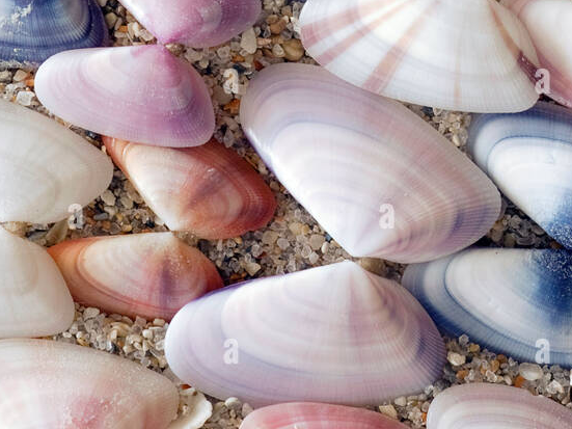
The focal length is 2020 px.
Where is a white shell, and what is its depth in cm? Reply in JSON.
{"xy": [423, 43], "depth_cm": 19.1}
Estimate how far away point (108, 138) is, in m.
0.195
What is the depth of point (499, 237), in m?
0.197
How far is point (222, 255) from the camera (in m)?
0.197
